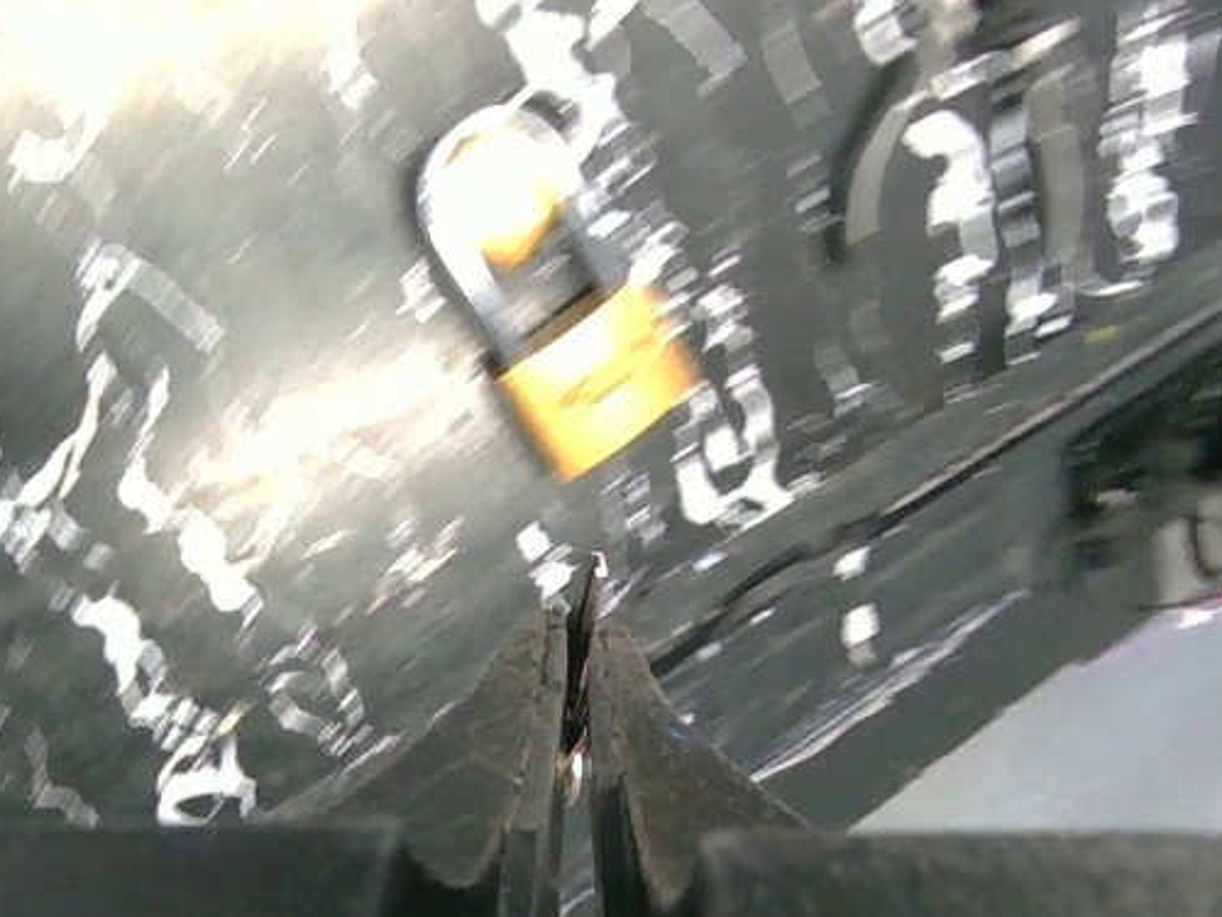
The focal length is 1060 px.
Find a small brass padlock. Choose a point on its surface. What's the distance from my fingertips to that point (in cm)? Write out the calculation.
Where the fingertips would meet: at (575, 637), depth ≈ 14.9 cm
Small brass padlock: at (592, 368), depth ≈ 34.1 cm
Forward = object depth - fingertip depth = 34.1 - 14.9 = 19.2 cm
Right of the fingertips ≈ 0.3 cm
Down from the fingertips ≈ -6.4 cm
Straight-line distance = √(forward² + right² + down²) = √(19.2² + 0.3² + (-6.4)²) = 20.2 cm
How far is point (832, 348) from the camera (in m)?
0.405
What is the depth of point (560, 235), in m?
0.343
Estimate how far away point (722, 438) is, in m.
0.391
